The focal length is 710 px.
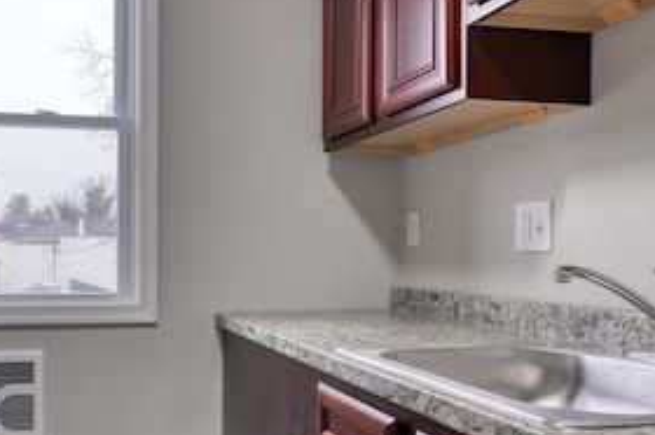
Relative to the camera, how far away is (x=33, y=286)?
7.09 ft

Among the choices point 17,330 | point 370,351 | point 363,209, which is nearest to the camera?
point 370,351

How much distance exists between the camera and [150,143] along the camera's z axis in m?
2.26

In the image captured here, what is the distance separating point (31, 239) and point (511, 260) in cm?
144

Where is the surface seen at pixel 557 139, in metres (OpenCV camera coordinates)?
(0.53, -0.18, 1.90)

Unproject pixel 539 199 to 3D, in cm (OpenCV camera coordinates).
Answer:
(51, -4, 195)

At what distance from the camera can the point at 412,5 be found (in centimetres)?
188

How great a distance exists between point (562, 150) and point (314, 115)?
0.88 m

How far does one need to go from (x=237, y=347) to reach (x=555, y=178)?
0.99 meters

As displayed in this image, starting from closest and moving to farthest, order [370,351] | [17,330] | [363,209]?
1. [370,351]
2. [17,330]
3. [363,209]

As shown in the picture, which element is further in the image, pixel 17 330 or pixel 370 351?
pixel 17 330

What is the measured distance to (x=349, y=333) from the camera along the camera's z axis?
183 centimetres

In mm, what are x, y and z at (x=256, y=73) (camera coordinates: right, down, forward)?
(-254, -482, 2426)

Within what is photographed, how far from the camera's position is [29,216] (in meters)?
2.17

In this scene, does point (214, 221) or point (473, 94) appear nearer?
point (473, 94)

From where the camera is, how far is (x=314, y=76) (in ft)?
8.20

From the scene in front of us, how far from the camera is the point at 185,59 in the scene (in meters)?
2.34

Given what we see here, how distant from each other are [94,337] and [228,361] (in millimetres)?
441

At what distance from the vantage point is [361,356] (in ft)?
4.57

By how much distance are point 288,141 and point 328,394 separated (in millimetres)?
1191

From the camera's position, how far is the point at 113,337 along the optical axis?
2197mm

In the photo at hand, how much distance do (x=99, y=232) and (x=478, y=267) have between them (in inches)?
46.3

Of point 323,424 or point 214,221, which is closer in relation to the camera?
point 323,424
